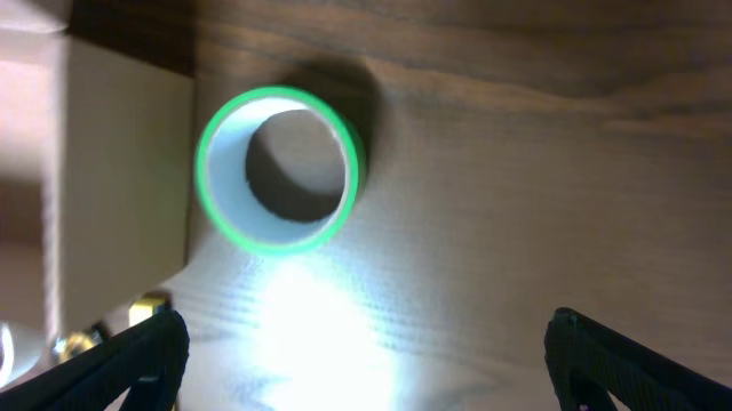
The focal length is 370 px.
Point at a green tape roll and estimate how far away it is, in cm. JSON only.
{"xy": [268, 234], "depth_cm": 21.6}
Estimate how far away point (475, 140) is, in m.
0.228
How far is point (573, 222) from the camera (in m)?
0.230
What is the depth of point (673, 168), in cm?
21.8
